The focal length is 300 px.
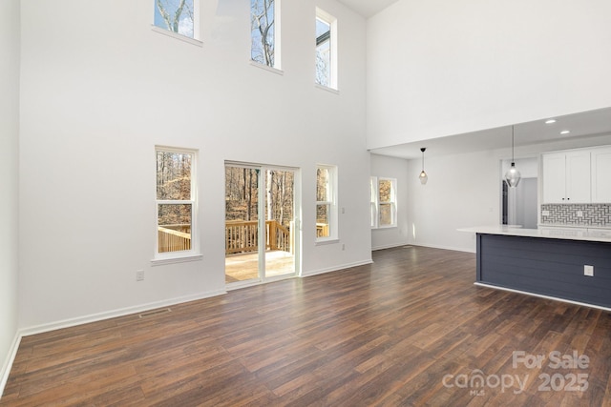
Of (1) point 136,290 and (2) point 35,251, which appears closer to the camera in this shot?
(2) point 35,251

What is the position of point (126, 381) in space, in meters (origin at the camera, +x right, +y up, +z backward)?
(-1.34, -1.33, -2.24)

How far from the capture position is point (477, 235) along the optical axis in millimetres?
4926

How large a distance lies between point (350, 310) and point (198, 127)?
3159 millimetres

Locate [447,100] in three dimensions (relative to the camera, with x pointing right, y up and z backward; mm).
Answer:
(2493, 1813, -5273)

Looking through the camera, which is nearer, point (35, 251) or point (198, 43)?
point (35, 251)

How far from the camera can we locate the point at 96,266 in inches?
135

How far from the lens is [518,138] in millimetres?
5758

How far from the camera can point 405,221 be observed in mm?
9078

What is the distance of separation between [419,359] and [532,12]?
16.5 feet

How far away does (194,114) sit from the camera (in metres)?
4.10

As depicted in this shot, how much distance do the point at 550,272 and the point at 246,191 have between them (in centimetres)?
455

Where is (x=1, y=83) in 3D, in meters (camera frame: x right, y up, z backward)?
(-2.28, 0.90, -2.24)

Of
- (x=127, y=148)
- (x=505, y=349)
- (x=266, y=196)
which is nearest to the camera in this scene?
(x=505, y=349)

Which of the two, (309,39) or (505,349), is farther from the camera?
(309,39)

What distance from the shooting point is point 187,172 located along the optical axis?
417cm

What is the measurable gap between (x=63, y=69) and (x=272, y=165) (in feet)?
9.26

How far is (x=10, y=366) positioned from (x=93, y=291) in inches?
40.6

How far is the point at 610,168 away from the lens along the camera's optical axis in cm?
524

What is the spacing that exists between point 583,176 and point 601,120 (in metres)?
1.54

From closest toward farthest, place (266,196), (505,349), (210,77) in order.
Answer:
(505,349) < (210,77) < (266,196)

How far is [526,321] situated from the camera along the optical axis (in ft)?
11.0

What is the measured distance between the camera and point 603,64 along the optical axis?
3.76 meters
